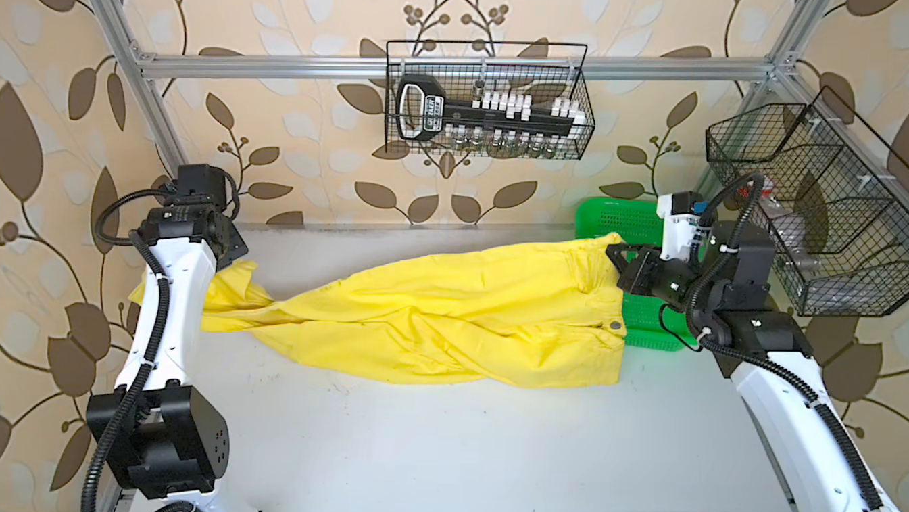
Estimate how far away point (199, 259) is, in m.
0.55
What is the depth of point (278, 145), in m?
1.09
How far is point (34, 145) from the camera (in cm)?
72.2
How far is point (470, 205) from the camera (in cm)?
122.9
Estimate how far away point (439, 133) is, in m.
0.90
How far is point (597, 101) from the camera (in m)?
1.01
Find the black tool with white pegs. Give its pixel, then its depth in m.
(424, 110), 0.857 m
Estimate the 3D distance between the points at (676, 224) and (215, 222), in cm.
59.0
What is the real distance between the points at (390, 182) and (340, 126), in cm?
17.6
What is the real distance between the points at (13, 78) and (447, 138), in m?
0.66
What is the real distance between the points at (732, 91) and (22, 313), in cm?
129.3
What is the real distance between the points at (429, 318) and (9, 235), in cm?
65.5
